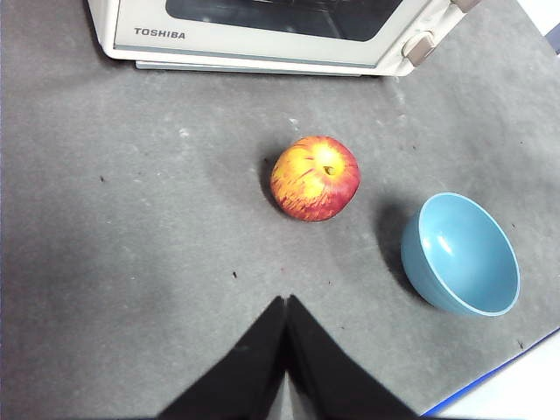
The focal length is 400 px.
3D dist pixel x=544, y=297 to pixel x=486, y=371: 16 cm
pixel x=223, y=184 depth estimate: 36 cm
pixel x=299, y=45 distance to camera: 40 cm
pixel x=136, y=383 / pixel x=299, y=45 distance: 33 cm
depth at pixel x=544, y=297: 49 cm
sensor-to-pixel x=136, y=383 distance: 26 cm
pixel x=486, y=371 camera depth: 39 cm
